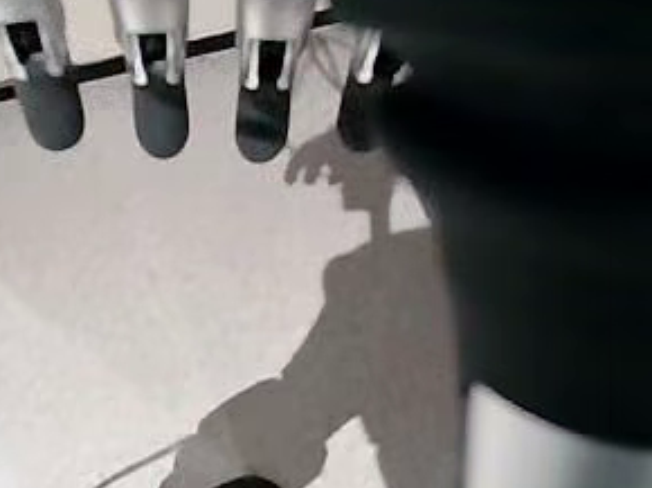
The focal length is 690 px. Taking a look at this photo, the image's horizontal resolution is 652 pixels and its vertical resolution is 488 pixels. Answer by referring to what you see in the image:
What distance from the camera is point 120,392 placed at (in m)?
0.63

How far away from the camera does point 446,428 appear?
2.265 ft

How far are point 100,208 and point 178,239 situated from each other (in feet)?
0.29

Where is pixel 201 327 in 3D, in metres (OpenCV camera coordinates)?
(-0.123, 0.080, 0.679)

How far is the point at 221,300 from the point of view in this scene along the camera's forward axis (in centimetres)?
69.6

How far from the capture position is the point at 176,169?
74.3cm

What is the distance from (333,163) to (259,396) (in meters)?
0.27

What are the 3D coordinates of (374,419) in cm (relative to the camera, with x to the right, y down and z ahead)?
(4.9, 17.2, 67.8)

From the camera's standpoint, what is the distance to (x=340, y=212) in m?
0.76

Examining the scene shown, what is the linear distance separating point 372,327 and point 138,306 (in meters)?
0.24

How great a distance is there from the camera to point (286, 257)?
0.73 metres

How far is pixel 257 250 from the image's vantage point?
0.73m

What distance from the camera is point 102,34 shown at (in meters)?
0.72

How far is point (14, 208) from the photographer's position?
2.248 feet

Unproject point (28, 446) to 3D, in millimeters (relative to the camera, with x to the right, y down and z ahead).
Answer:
(-277, 185, 593)

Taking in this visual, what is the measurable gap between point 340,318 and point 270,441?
14.8cm
